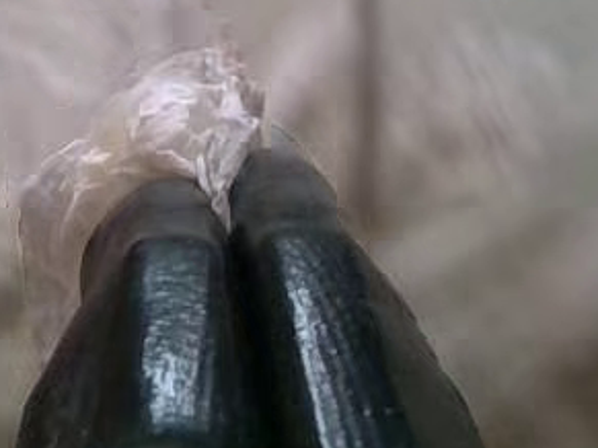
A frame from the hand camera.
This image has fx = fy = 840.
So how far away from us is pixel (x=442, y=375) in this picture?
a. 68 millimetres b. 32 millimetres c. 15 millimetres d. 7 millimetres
a. 68 millimetres

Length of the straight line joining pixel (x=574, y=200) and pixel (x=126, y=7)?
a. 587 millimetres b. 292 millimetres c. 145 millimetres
c. 145 millimetres

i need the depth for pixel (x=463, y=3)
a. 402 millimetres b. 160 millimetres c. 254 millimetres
c. 254 millimetres

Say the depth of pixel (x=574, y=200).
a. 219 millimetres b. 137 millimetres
a. 219 millimetres

